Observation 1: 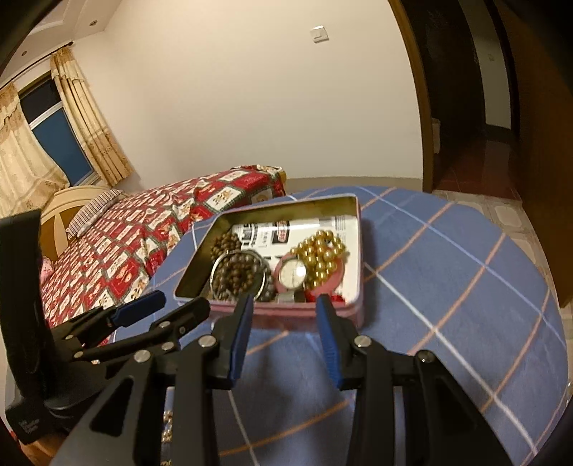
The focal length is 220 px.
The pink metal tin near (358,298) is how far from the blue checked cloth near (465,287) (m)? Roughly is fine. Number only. 0.12
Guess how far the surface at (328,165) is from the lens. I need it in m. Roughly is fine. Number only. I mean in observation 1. 1.36
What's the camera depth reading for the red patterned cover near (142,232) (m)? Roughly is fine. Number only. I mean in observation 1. 0.49
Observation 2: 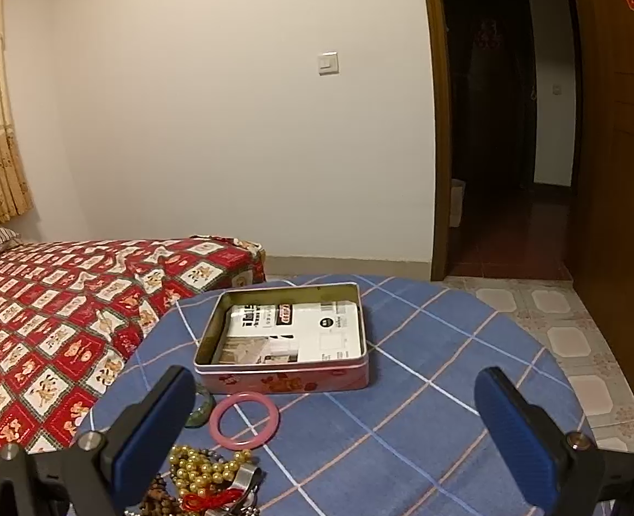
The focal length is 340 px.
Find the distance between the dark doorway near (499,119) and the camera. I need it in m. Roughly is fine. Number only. 2.40
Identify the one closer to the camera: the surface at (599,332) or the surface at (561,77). surface at (599,332)
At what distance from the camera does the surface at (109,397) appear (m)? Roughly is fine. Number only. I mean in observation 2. 0.35
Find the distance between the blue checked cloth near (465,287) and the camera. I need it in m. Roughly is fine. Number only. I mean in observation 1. 0.15
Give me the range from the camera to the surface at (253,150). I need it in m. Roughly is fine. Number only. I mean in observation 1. 1.51
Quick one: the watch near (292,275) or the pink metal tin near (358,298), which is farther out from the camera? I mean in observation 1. watch
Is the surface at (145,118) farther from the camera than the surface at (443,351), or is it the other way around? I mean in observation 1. surface at (145,118)
